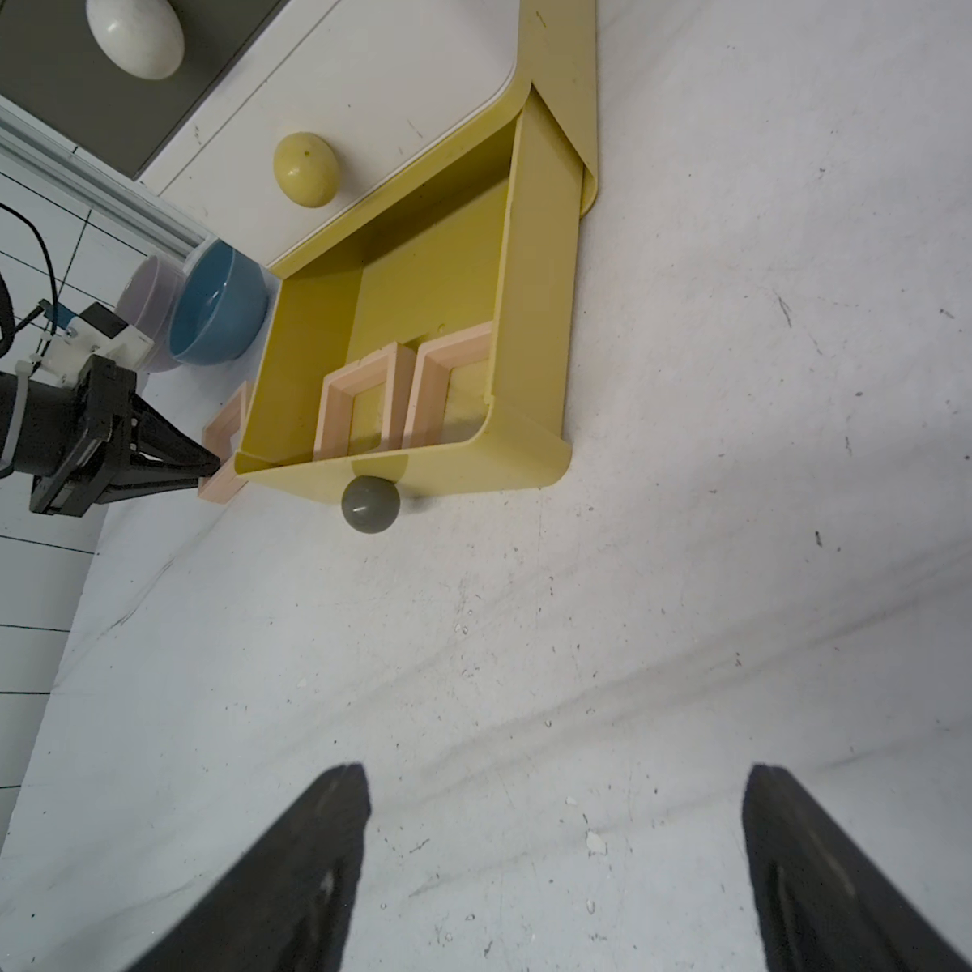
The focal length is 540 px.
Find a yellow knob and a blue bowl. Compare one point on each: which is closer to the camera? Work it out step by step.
Yellow knob: at (302, 156), depth ≈ 24.4 cm
Blue bowl: at (221, 309), depth ≈ 46.5 cm
Depths: 24.4 < 46.5
Answer: yellow knob
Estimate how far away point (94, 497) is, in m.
0.370
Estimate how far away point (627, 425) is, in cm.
24.3
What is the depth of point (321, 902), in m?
0.079
